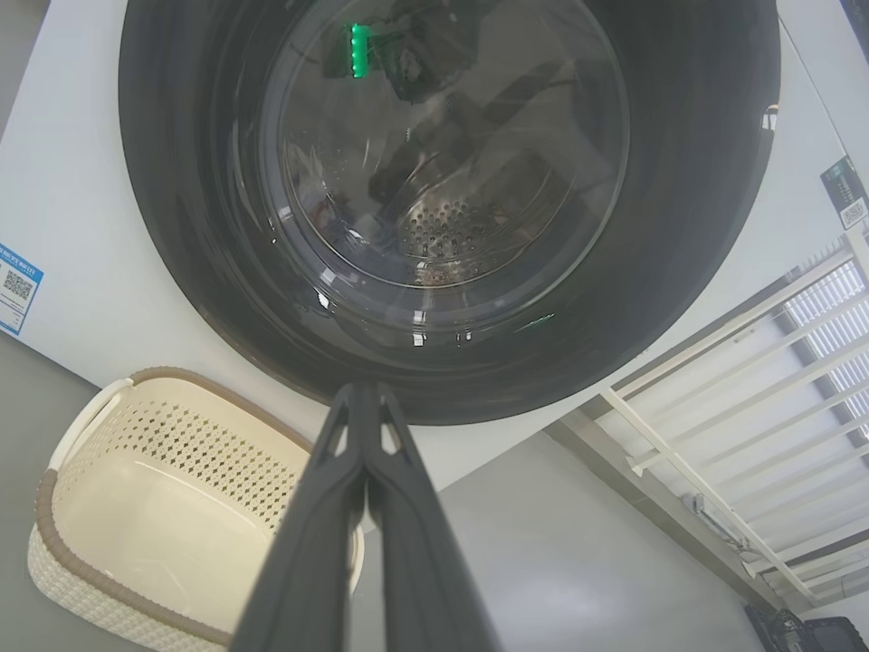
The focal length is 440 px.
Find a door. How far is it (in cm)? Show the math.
Pixel: (188, 225)
Opposite edges: (141, 213), (749, 213)
Span in the image = 749 - 141 = 608 px
Real span ≈ 46.8 cm
Distance from the camera = focal length · real span / span in the image = 440 · 46.8 / 608 = 33.9 cm
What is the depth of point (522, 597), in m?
0.827
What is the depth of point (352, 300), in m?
0.417
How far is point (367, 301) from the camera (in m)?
0.422
